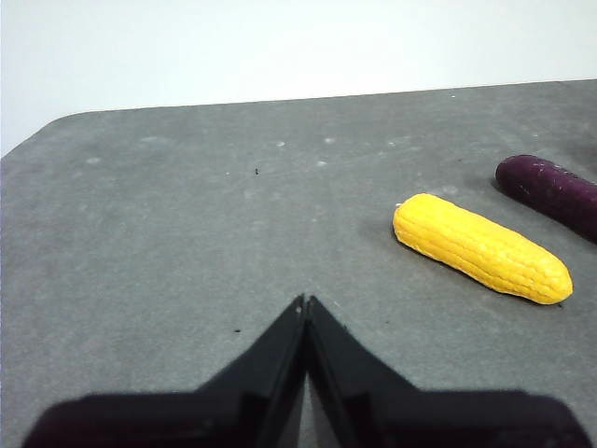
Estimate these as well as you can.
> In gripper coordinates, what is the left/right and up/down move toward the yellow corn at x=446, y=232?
Right 4.1 in, down 1.7 in
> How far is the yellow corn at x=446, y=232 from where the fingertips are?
8.3 in
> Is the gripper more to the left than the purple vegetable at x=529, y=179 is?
Yes
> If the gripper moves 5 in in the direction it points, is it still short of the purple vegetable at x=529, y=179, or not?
Yes
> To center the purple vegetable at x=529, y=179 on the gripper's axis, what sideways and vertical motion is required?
Right 8.0 in, down 1.0 in
